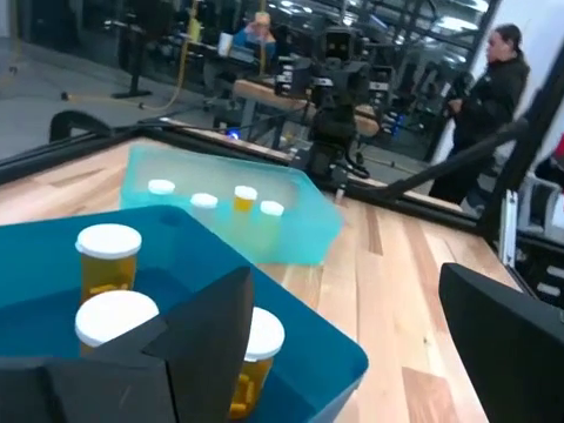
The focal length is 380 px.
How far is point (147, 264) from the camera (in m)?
0.385
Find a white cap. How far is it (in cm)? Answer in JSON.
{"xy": [116, 310], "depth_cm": 23.5}
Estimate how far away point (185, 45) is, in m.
4.454
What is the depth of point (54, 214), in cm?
43.5
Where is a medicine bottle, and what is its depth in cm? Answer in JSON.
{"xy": [109, 241], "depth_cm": 30.1}
